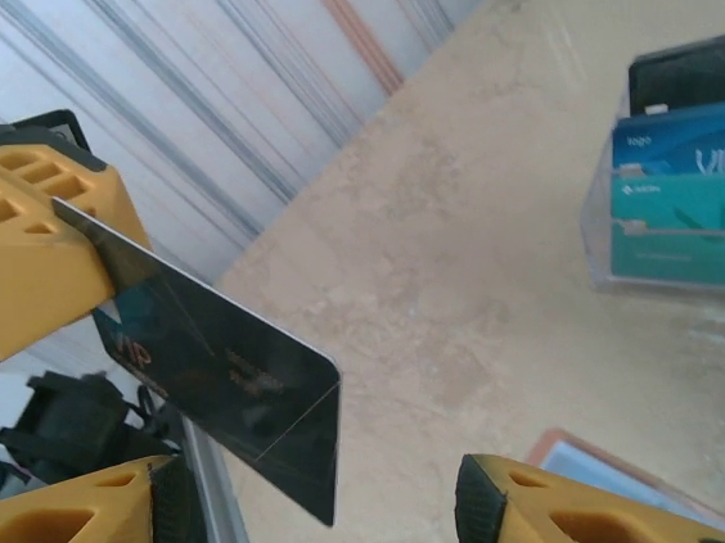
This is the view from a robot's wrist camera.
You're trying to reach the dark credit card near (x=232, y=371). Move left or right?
Left
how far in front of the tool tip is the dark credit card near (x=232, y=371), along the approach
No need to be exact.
Approx. 16 millimeters
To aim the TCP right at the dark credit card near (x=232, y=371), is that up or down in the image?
Up
